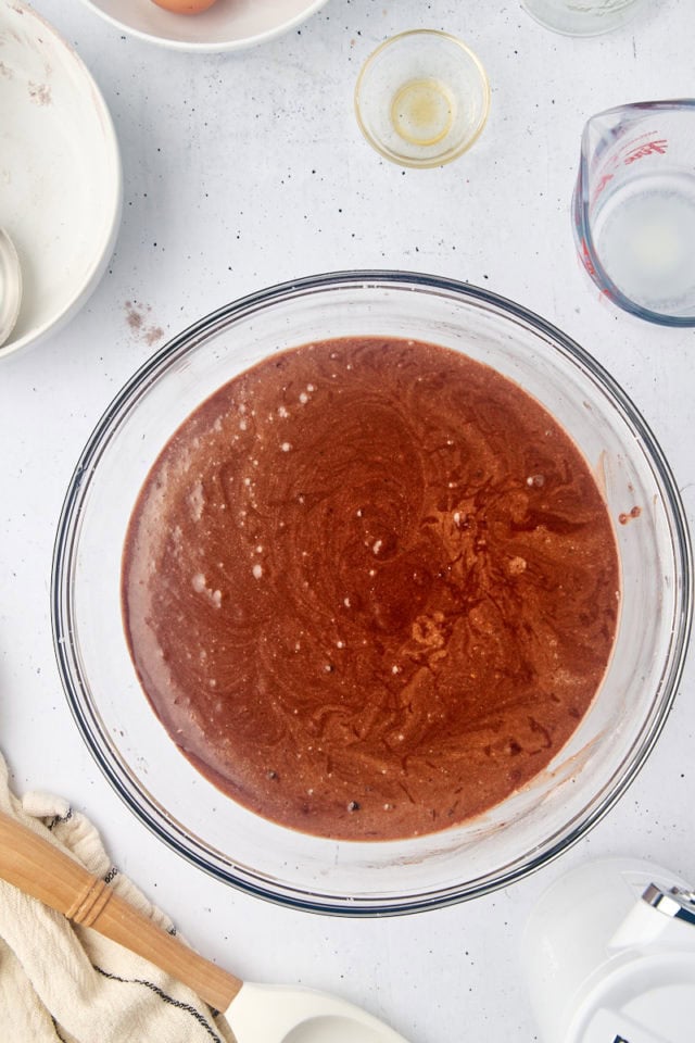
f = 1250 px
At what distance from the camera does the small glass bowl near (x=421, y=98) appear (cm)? 56.8 centimeters
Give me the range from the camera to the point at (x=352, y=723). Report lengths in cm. 55.9 centimeters
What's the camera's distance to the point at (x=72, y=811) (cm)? 56.4 centimeters
